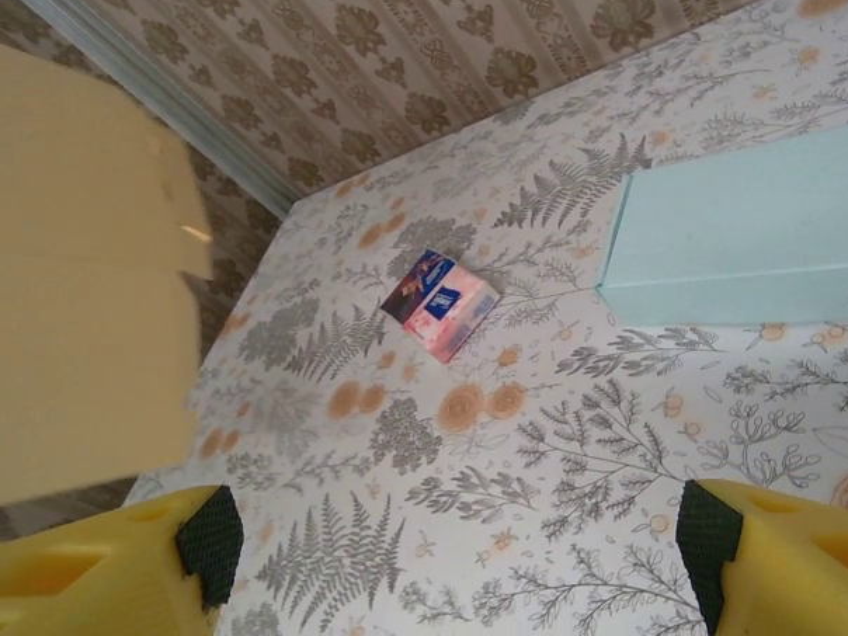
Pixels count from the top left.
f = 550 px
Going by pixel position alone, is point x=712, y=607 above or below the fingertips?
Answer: below
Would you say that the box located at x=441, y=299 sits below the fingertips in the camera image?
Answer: no
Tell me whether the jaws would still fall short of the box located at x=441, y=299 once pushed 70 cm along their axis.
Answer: no
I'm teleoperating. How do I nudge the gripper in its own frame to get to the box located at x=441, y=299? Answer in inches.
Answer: 0.3 in to the left, 5.0 in down, 13.9 in forward
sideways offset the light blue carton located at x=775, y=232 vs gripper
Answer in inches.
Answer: 6.8 in to the right
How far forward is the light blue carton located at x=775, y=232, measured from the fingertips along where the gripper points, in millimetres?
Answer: 208 mm
